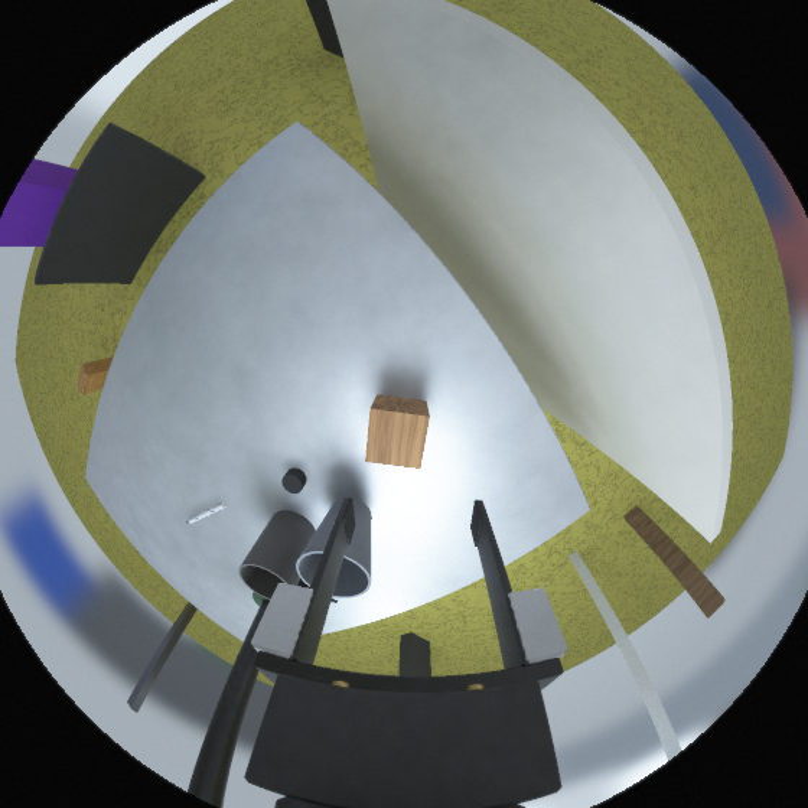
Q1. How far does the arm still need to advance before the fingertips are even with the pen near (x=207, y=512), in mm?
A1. ~160mm

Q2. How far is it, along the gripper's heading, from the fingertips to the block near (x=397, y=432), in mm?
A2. ~123mm

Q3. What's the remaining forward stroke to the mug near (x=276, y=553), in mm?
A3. ~91mm

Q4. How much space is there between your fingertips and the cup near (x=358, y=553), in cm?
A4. ~15.2cm

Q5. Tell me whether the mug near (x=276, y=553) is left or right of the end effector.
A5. left

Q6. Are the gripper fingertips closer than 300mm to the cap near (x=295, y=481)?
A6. yes

